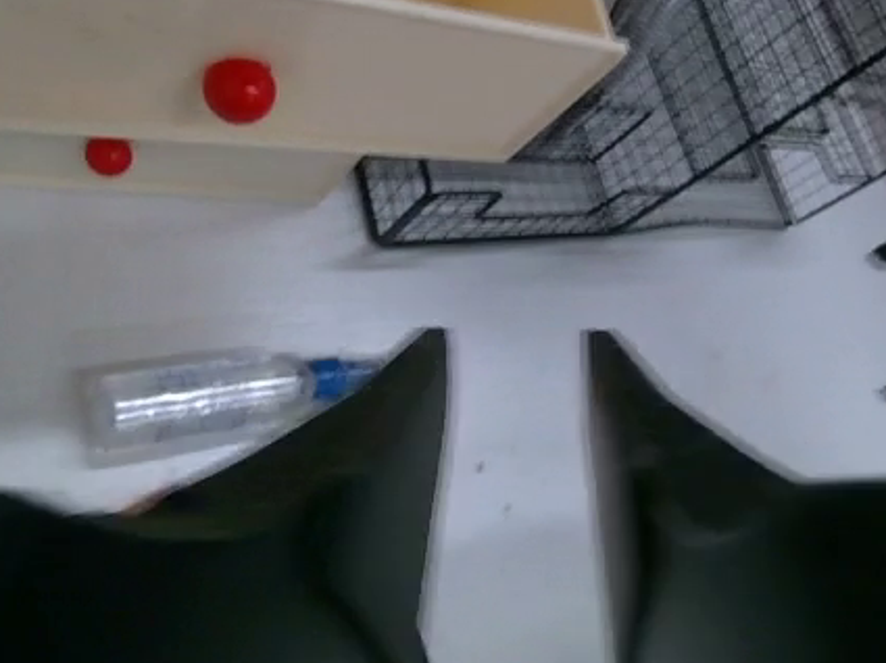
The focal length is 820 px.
> Sorting items by how far they are from the camera, closest first, does the bottle at (x=151, y=409) come after the red knob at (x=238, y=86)?
Yes
> Suppose the red knob gets flicked horizontally so it leaves the picture as soon as possible. Does it go right or left?
Left
> Pushing it away from the image centre, which direction does the red knob go: left or right?
Left
> Scanning this photo from top to bottom, which of the red knob or the bottle at (x=151, y=409) do you reach last?
The bottle
